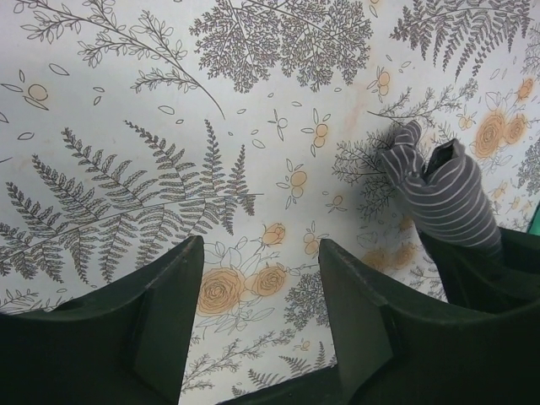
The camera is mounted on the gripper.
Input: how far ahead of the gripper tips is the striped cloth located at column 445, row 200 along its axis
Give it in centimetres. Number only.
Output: 5.5
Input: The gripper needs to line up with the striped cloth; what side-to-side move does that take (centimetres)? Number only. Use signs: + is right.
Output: 11.6
